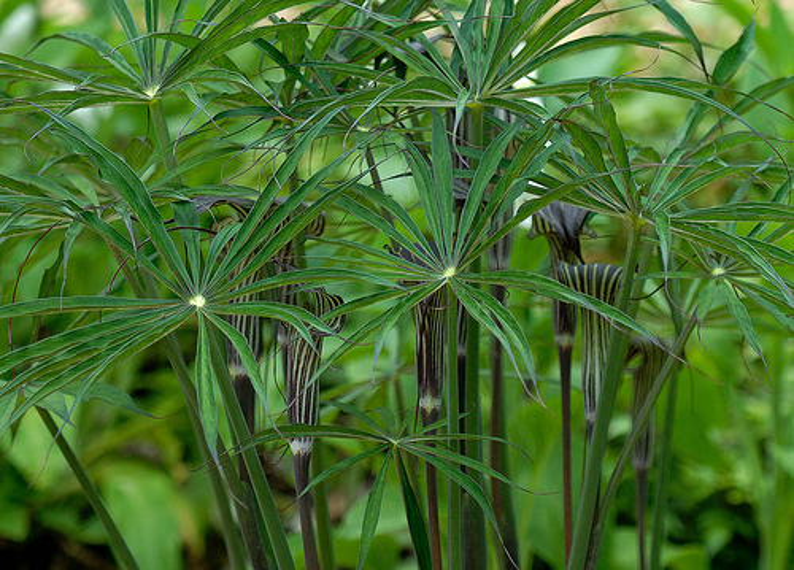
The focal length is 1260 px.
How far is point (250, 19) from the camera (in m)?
1.030
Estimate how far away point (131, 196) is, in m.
1.005
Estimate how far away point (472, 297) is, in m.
1.001
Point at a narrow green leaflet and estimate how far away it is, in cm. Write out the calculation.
Pixel: (207, 386)
Edges: (199, 311), (216, 461)
Apparent span = √((216 − 199)² + (461 − 311)²) = 151 px
Real span ≈ 11.5 cm
Distance = focal length × real span ÷ apparent span = 1260 × 11.5 ÷ 151 = 96.0 cm
